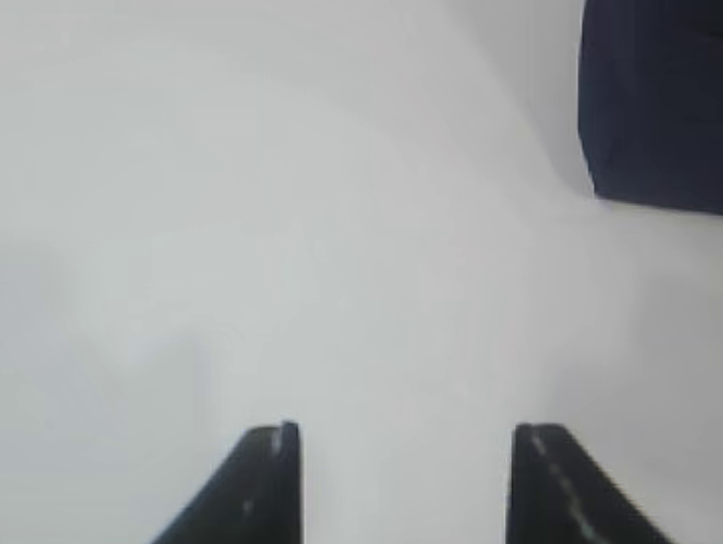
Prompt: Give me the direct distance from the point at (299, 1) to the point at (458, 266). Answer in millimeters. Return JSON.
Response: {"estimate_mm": 180}

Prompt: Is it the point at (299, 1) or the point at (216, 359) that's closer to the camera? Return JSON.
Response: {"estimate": "point at (216, 359)"}

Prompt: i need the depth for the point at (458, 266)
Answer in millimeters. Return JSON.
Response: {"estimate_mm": 400}

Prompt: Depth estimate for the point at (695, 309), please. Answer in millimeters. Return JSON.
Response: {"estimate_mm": 380}

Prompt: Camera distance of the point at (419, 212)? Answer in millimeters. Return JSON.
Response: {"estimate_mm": 417}

